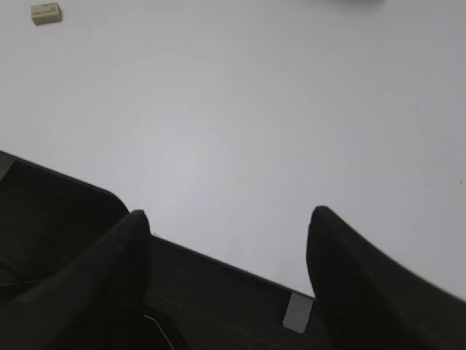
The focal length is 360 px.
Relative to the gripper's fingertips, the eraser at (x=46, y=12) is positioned 20.8 cm to the left, 5.8 cm up and 36.0 cm forward.
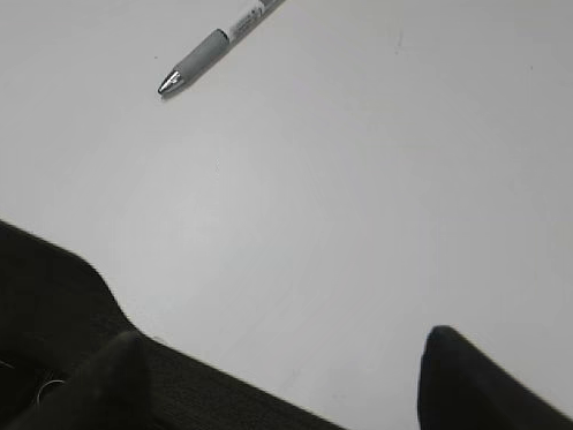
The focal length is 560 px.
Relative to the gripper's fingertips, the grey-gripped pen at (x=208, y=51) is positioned 4.4 cm to the left, 4.4 cm up and 26.1 cm forward.
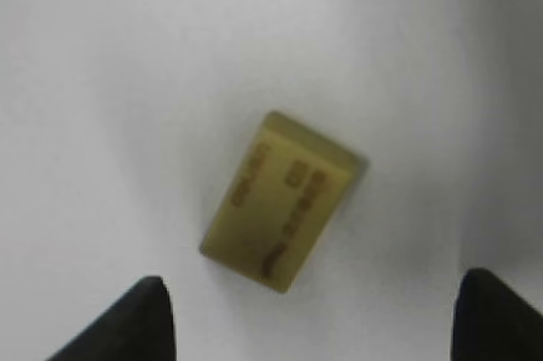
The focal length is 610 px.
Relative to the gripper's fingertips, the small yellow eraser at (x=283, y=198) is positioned 0.6 cm to the left, 2.4 cm up and 0.7 cm forward.
